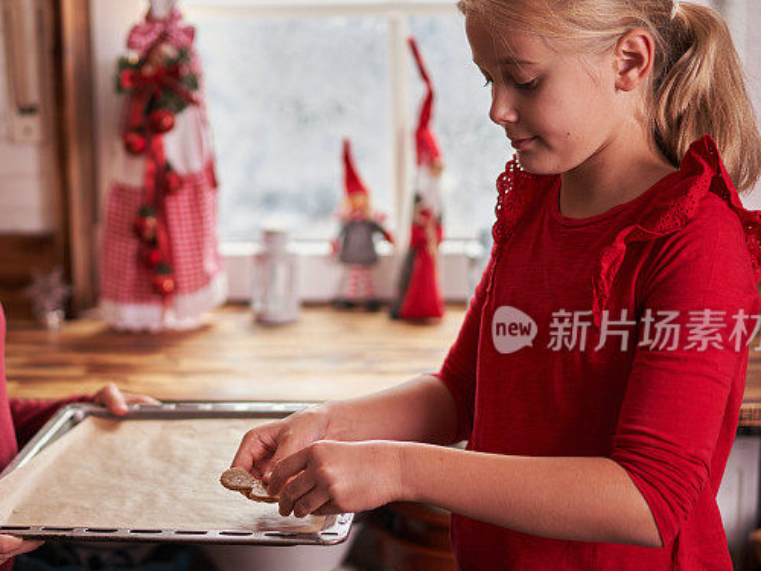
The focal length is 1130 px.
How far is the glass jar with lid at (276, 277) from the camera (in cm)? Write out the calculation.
Edge pixels: (275, 228), (274, 325)
Physical size ≈ 23.5 cm
Size in the image = √((275 − 274)² + (325 − 228)²) = 97 px
Distance from the camera = focal length × physical size / size in the image = 1130 × 23.5 / 97 = 273.8 cm
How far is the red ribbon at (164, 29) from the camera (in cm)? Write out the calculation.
Edge pixels: (126, 38), (195, 29)
Physical size ≈ 16.0 cm
Size in the image = √((195 − 126)² + (38 − 29)²) = 70 px
Distance from the camera = focal length × physical size / size in the image = 1130 × 16.0 / 70 = 258.3 cm
